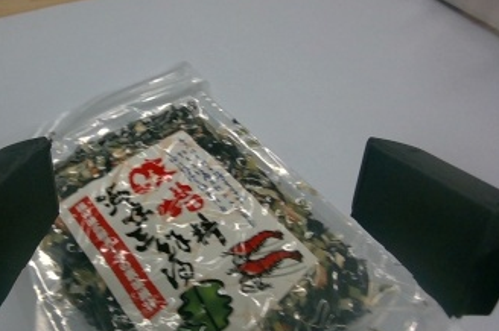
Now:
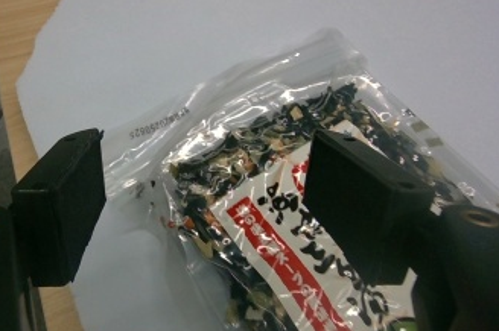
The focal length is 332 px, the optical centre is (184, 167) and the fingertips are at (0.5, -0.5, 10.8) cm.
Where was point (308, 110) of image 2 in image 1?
[150, 124]
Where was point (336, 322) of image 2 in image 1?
[150, 289]
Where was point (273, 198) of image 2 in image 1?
[110, 195]
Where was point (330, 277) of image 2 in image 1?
[149, 253]
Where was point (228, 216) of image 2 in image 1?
[69, 213]
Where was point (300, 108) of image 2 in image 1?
[143, 123]
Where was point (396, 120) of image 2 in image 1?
[224, 128]
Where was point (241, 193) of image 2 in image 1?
[82, 194]
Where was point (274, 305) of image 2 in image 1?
[97, 281]
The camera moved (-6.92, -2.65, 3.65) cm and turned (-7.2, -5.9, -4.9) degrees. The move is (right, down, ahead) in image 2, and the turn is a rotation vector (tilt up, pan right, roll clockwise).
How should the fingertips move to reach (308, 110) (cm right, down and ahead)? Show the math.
Same point in image 1: (150, 124)
Lens distortion: small
With the camera's turn undone = (150, 124) rotated by (7.2, 5.9, 4.9) degrees = (190, 80)
Parallax in x = 190 − 308 = -118 px
Pixels from centre = 190 − 184 = 6 px
Depth = (focal length × move right − pixels from centre × move ahead) ÷ parallax = (332 × (-6.92) − 6 × 3.65) ÷ (-118) = (-2297.44 − 21.9) ÷ (-118) = -2319.34 ÷ (-118) = 19.7 cm
Right of the camera = (x − centre x) × depth ÷ focal length = (308 − 184) × 19.7 ÷ 332 = 7.4 cm
Down from the camera = (y − centre y) × depth ÷ focal length = (110 − 167) × 19.7 ÷ 332 = -3.4 cm
Offset = (right, down, depth) − fingertips = (7.4, -3.4, 19.7) − (0.5, -0.5, 10.8) = (6.9, -2.9, 8.9) cm
Between the fingers? no
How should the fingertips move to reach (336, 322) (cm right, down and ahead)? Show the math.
Same point in image 1: (150, 289)
Lens distortion: small
With the camera's turn undone = (150, 289) rotated by (7.2, 5.9, 4.9) degrees = (177, 241)
Parallax in x = 177 − 336 = -159 px
Pixels from centre = 177 − 184 = -7 px
Depth = (focal length × move right − pixels from centre × move ahead) ÷ parallax = (332 × (-6.92) − (-7) × 3.65) ÷ (-159) = (-2297.44 − (-25.55)) ÷ (-159) = -2271.89 ÷ (-159) = 14.3 cm
Right of the camera ≈ 6.7 cm
Down from the camera ≈ 6.8 cm
Offset = (right, down, depth) − fingertips = (6.7, 6.8, 14.3) − (0.5, -0.5, 10.8) = (6.2, 7.3, 3.5) cm
Between the fingers? no
